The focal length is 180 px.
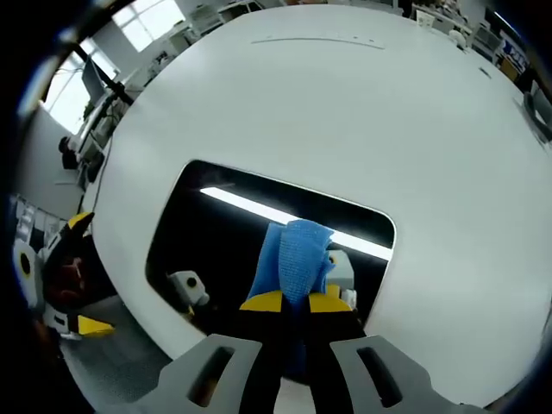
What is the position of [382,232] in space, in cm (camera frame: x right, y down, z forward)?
(7.3, 1.7, 12.7)

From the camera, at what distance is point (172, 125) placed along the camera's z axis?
239 mm

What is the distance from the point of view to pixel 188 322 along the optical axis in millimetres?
138

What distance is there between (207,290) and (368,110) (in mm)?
250

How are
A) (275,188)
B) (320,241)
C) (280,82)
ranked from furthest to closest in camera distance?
(280,82) > (275,188) > (320,241)

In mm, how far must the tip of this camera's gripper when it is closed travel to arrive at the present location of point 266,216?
63

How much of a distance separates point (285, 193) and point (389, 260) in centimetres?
10.1

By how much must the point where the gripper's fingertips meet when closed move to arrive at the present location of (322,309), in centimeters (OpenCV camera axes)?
(0.6, -0.4, -4.4)

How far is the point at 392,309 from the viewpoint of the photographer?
114 millimetres

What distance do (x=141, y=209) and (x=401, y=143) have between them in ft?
1.103

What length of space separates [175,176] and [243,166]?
0.101 m

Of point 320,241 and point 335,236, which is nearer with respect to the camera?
point 320,241

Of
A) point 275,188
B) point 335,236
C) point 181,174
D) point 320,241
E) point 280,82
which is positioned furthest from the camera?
point 280,82

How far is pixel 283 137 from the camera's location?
17.9 centimetres

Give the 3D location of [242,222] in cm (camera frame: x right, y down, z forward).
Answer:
(-3.9, 1.0, 15.4)

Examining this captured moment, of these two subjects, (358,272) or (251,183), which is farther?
(251,183)

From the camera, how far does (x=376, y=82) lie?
18.3cm

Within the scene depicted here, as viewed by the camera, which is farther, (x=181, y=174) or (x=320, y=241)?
(x=181, y=174)

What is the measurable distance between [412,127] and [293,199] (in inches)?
6.31

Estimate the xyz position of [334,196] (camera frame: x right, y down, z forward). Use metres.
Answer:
(0.039, -0.012, 0.150)

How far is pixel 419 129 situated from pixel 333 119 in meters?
0.103

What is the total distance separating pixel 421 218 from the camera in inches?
5.08

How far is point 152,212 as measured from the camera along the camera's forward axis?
192 mm

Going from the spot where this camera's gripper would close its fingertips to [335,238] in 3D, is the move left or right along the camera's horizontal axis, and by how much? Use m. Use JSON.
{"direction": "right", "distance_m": 0.024}

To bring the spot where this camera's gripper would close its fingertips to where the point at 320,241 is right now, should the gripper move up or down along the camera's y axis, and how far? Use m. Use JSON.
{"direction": "up", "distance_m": 0.037}

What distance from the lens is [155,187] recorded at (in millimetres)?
203

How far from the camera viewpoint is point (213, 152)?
0.194 meters
